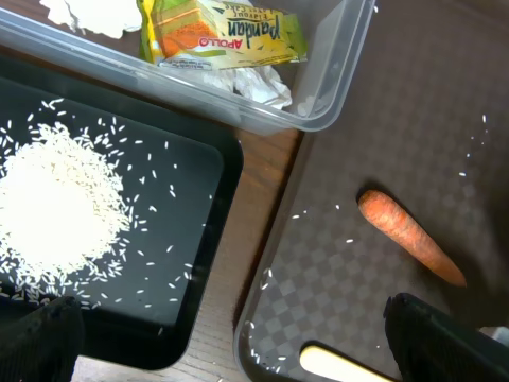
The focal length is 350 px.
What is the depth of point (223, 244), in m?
0.299
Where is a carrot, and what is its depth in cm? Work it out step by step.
Position in the image: (383, 212)
Edges: (406, 249), (423, 229)
Apparent size = √((423 − 406)² + (249 − 229)²) = 26 px
Physical size ≈ 2.4 cm
Distance from the camera = focal length × physical size ÷ apparent size = 350 × 2.4 ÷ 26 = 32.3 cm
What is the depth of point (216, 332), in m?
0.299
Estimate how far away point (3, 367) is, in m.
0.066
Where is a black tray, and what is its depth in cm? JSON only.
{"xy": [138, 334], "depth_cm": 28.5}
